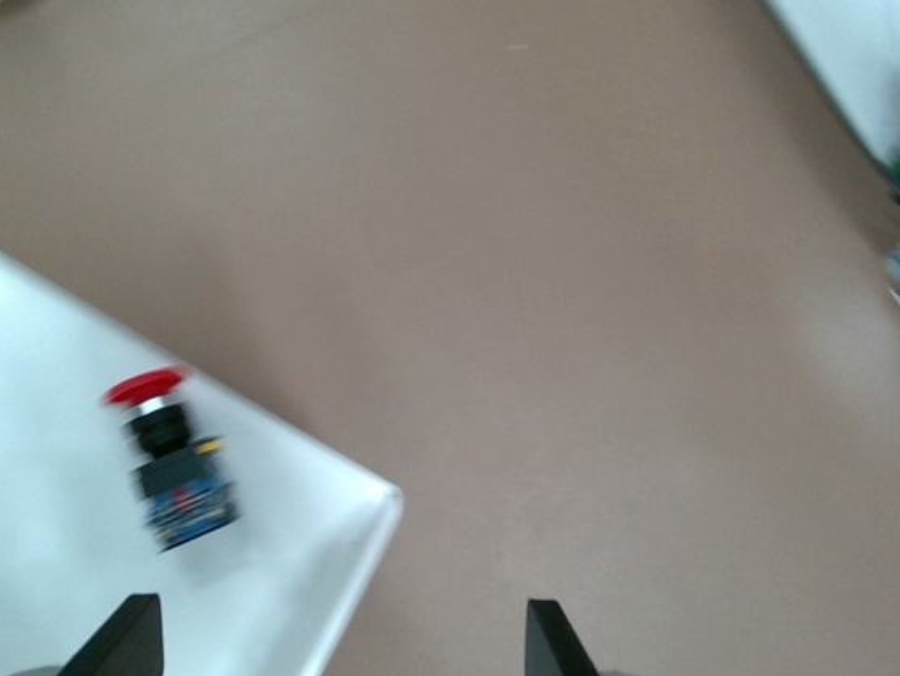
### Want the button at (169, 456) closer to the image centre? Push it from which side, right or left?
Options: left | right
left

### Going by the picture, should the white tray at (4, 484) be shifted left or right to make it less off-centre?
Options: left | right
right

